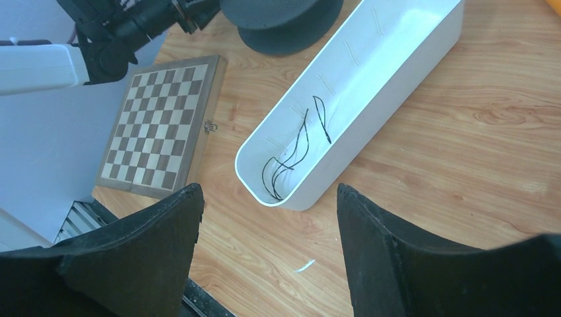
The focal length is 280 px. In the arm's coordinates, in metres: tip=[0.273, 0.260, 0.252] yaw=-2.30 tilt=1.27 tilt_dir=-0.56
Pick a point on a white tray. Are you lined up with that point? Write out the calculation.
White tray: at (370, 119)
Where the gripper would land if it went straight down: (367, 231)
Gap right in the picture ~ 0.029 m
Gap up in the picture ~ 0.121 m
Picture right, in the arm's axes = (cos(yaw), sin(yaw)) = (cos(-2.30), sin(-2.30)) = (-0.666, -0.746)
Picture up, in the arm's axes = (-sin(yaw), cos(yaw)) = (0.746, -0.666)
Move = gap right * picture right + gap up * picture up = 0.029 * (-0.666, -0.746) + 0.121 * (0.746, -0.666) = (0.071, -0.102) m
Goal = tip + move = (0.273, 0.260) + (0.071, -0.102) = (0.344, 0.158) m
Length of the move = sqrt(0.071**2 + (-0.102)**2) = 0.124 m
Lined up (within 0.02 m)? 0.124 >= 0.02, so no
